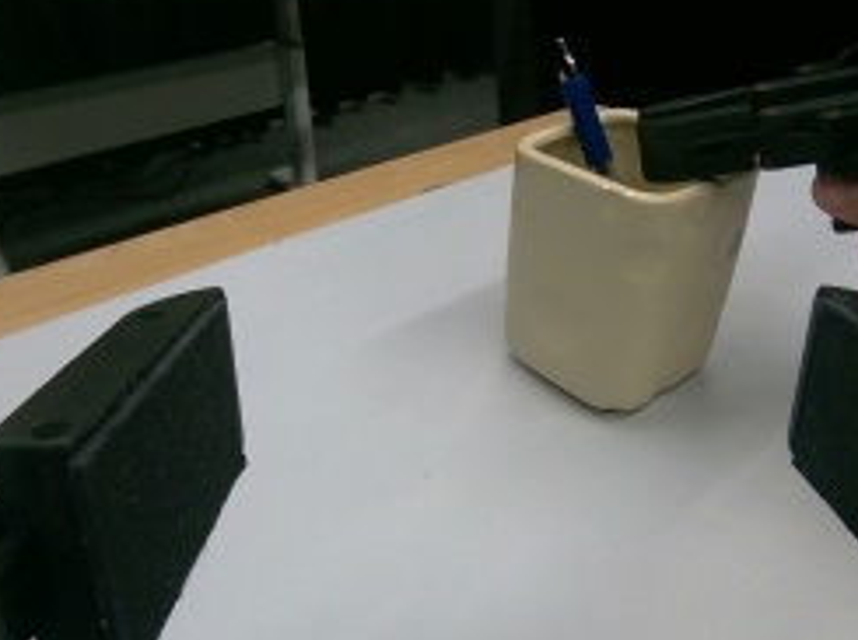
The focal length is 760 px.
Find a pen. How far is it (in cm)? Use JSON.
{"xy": [572, 78], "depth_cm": 29.5}
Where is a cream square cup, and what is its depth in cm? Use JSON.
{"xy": [621, 246], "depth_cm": 28.9}
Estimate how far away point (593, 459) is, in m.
0.322
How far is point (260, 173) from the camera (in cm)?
211.5
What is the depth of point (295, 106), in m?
1.814
